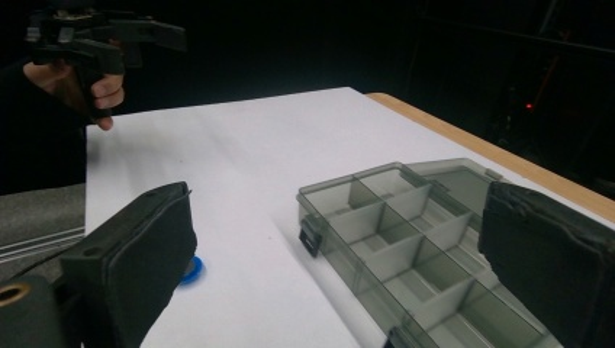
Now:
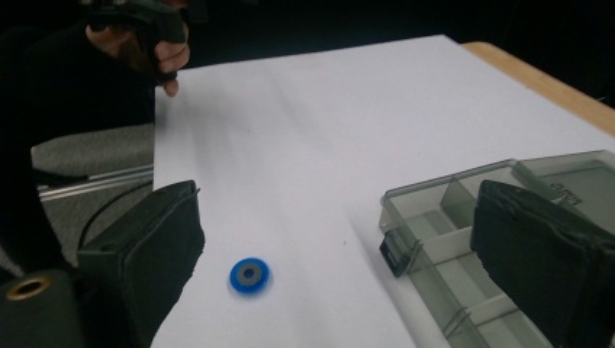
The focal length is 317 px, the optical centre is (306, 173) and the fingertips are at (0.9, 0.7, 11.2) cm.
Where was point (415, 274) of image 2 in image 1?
[330, 254]
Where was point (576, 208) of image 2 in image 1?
[448, 194]
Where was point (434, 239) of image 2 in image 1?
[337, 218]
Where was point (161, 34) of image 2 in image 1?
[102, 67]
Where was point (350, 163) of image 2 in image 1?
[273, 179]
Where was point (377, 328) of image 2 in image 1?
[300, 298]
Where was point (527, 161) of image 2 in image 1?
[411, 165]
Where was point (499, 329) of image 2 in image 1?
[398, 285]
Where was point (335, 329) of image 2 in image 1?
[264, 303]
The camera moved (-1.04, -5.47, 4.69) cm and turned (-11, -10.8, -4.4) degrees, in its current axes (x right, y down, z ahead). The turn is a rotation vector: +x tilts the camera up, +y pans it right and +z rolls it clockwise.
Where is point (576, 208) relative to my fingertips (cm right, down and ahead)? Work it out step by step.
Same point in image 1: (448, 194)
Lens distortion: small
Corrected for the turn = (448, 194) rotated by (11, 10.8, 4.4) degrees = (528, 146)
Parallax in y = 146 - 208 = -62 px
Pixels from centre = 146 - 173 = -27 px
Depth = (focal length * move down - pixels from centre * move ahead) / parallax = (317 * (-5.47) - (-27) * 4.69) / (-62) = (-1733.99 - (-126.63)) / (-62) = -1607.36 / (-62) = 25.9 cm
Right of the camera ≈ 22.3 cm
Down from the camera ≈ 2.8 cm
From the fingertips = (right, down, depth) - fingertips = (22.3, 2.8, 25.9) - (0.9, 0.7, 11.2) = (21.4, 2.1, 14.7) cm
If I closed now, would that point be between the fingertips? no
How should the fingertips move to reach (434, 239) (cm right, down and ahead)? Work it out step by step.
Same point in image 1: (337, 218)
Lens distortion: small
Corrected for the turn = (337, 218) rotated by (11, 10.8, 4.4) degrees = (397, 162)
Parallax in y = 162 - 239 = -77 px
Pixels from centre = 162 - 173 = -11 px
Depth = (focal length * move down - pixels from centre * move ahead) / parallax = (317 * (-5.47) - (-11) * 4.69) / (-77) = (-1733.99 - (-51.59)) / (-77) = -1682.4 / (-77) = 21.8 cm
Right of the camera = (x - centre x) * depth / focal length = (434 - 306) * 21.8 / 317 = 8.8 cm
Down from the camera = (y - centre y) * depth / focal length = (239 - 173) * 21.8 / 317 = 4.5 cm
From the fingertips = (right, down, depth) - fingertips = (8.8, 4.5, 21.8) - (0.9, 0.7, 11.2) = (7.9, 3.8, 10.6) cm
If I closed now, would that point be between the fingertips? no
